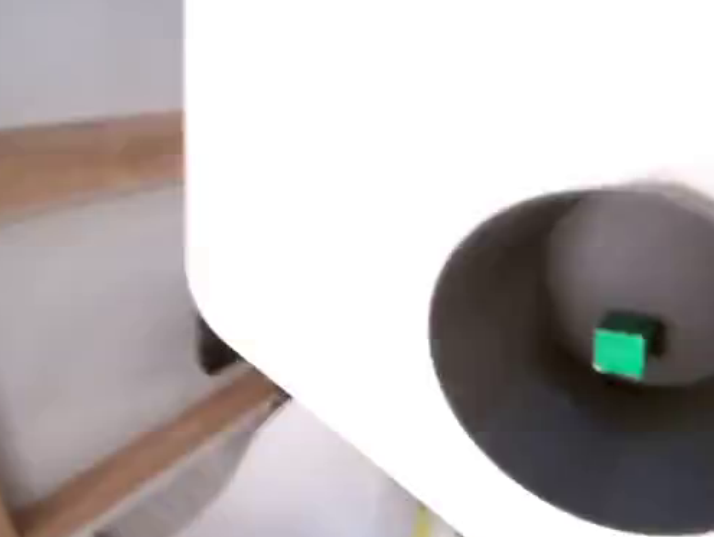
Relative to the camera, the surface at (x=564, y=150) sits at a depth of 0.224 metres.
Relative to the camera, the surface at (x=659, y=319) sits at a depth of 0.240 metres.
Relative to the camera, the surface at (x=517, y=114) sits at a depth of 0.231 metres.
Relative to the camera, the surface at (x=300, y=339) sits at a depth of 0.375 metres.
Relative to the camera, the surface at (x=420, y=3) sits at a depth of 0.239 metres.
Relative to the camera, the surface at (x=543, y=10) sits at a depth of 0.213 metres.
